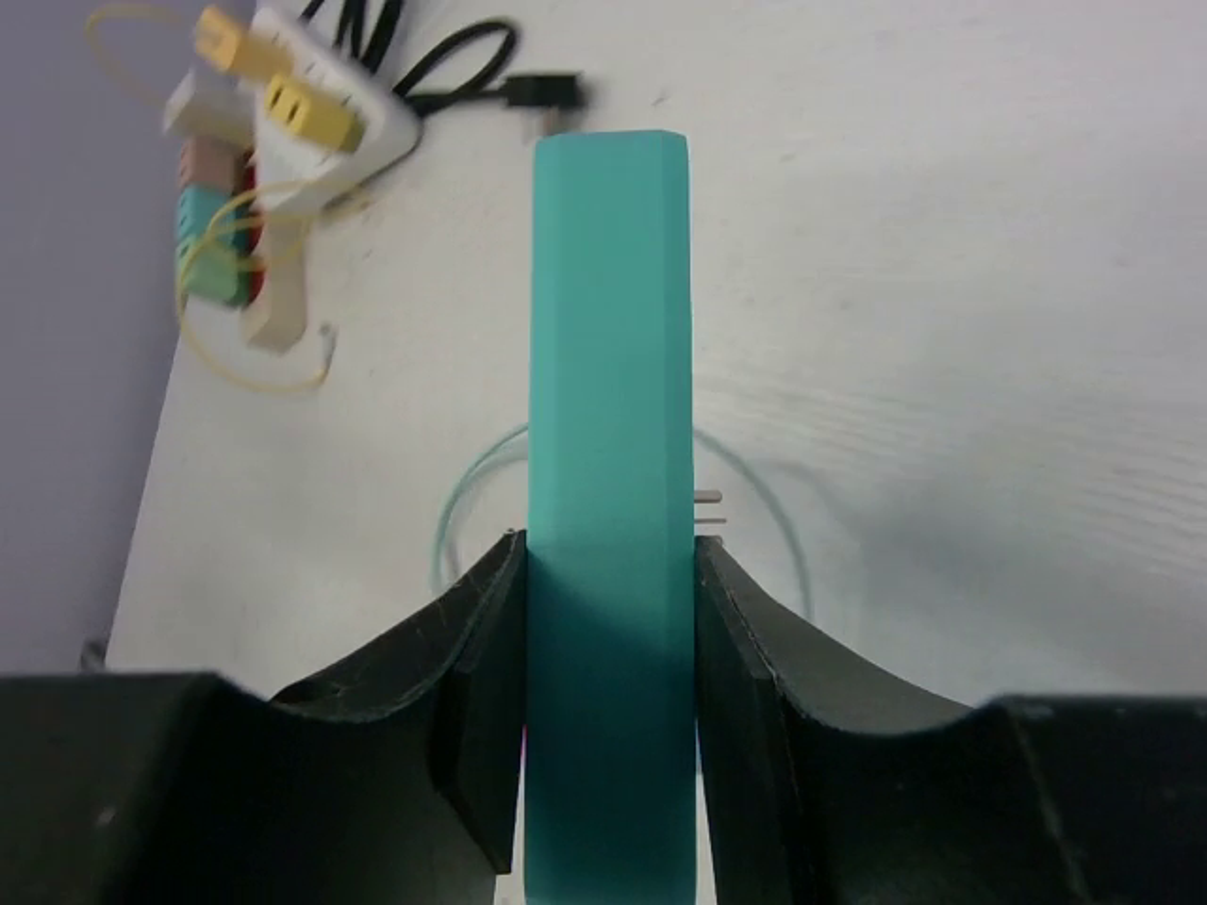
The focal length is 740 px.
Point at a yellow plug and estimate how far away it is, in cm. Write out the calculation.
Location: (312, 114)
Endpoints: (302, 137), (323, 93)
Apparent span = sqrt((323 - 302)^2 + (137 - 93)^2) = 49 px
Physical span ≈ 3.0 cm
Depth = focal length * physical span / apparent span = 740 * 3.0 / 49 = 45.3 cm
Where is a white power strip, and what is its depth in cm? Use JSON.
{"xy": [287, 159], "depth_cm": 50.9}
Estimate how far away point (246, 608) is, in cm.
56.0
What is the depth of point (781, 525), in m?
0.291
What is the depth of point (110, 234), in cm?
68.7
